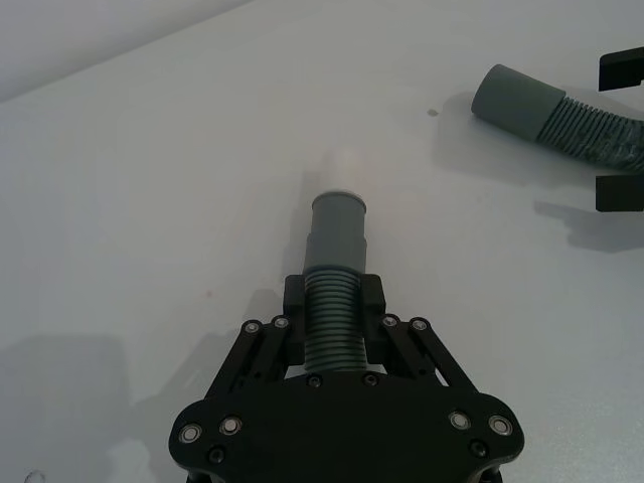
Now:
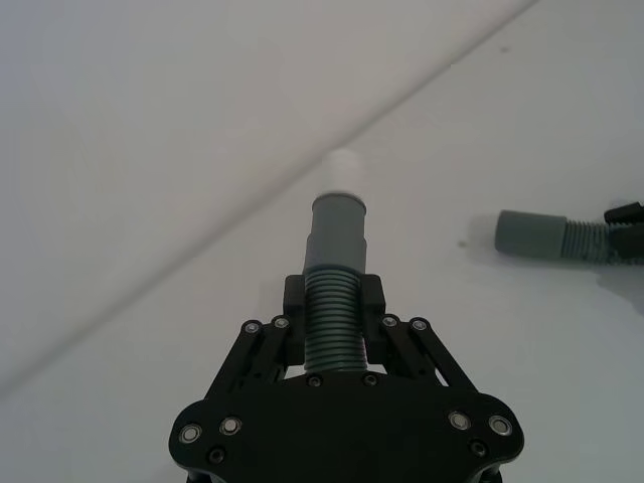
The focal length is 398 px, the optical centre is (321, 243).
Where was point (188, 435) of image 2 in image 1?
on the gripper
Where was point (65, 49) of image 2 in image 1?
out of view
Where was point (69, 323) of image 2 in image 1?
out of view
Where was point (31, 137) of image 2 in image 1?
out of view
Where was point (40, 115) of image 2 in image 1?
out of view
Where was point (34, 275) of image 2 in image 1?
out of view
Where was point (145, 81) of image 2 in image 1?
out of view
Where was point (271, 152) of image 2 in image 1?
out of view
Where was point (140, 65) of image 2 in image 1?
out of view
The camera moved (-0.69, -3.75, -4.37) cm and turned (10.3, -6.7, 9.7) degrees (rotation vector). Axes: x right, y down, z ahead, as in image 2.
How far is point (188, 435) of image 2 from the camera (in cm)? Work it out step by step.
Same point in image 1: it moves with the camera, so can't triangulate
Estimated depth ~ 8.8 cm
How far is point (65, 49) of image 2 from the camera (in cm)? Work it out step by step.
Same point in image 1: out of view, so can't triangulate
Estimated depth ~ 22.4 cm
